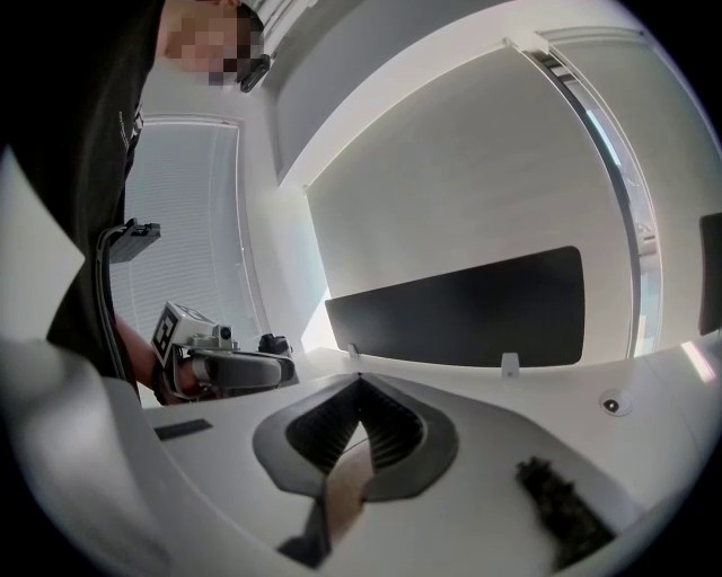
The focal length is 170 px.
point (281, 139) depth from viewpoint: 91 cm.
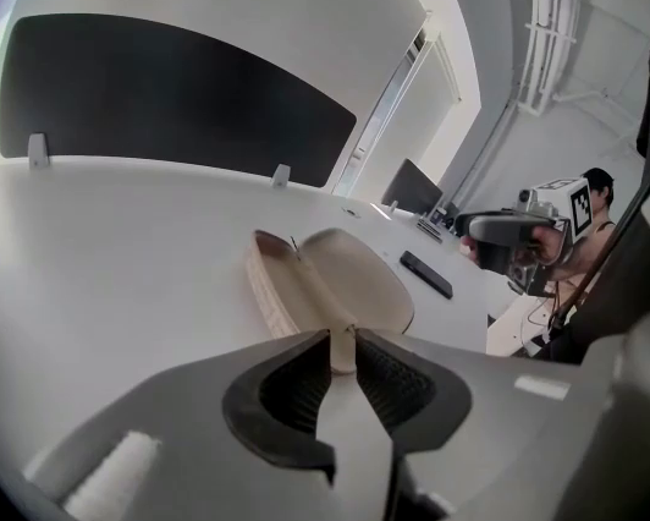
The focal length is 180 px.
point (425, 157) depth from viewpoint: 128 cm.
